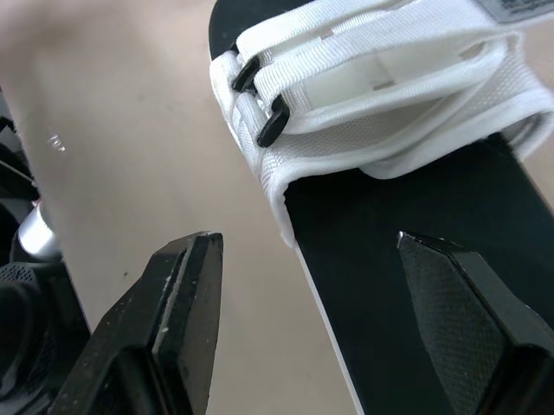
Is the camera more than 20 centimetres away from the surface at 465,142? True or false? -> False
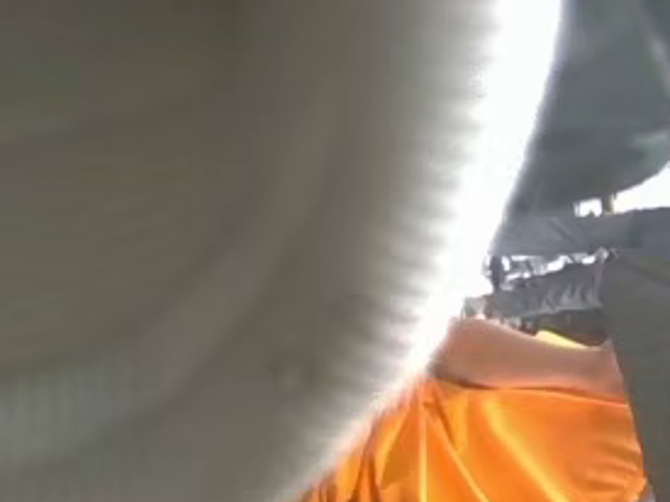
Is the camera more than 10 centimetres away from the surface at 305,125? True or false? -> False
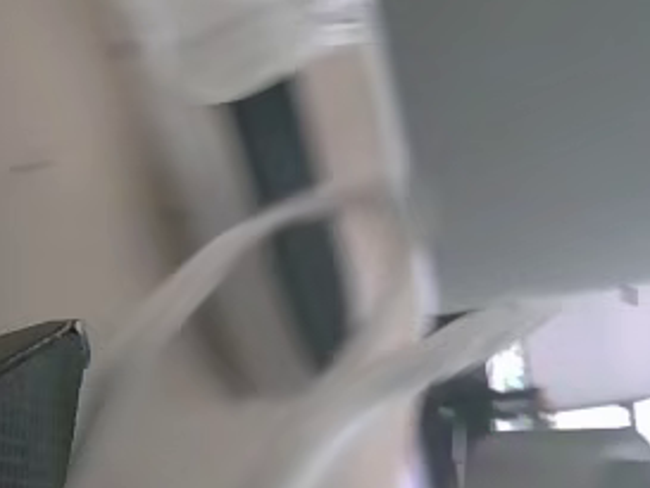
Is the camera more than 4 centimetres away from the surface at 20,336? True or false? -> True
